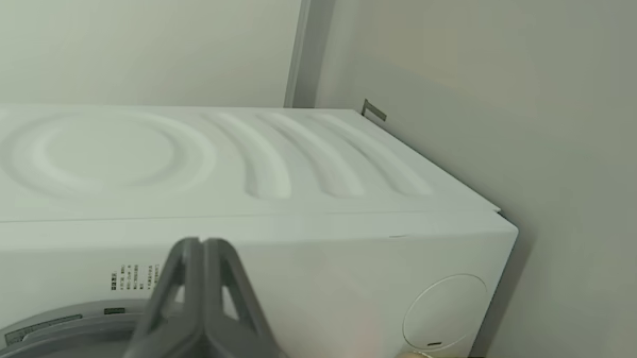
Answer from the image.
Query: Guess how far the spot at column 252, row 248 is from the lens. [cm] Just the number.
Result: 48.2
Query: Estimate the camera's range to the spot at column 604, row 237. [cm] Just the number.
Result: 57.0
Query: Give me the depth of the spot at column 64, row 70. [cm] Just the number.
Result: 89.0
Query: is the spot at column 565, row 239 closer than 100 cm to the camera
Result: yes
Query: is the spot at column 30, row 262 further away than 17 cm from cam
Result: yes
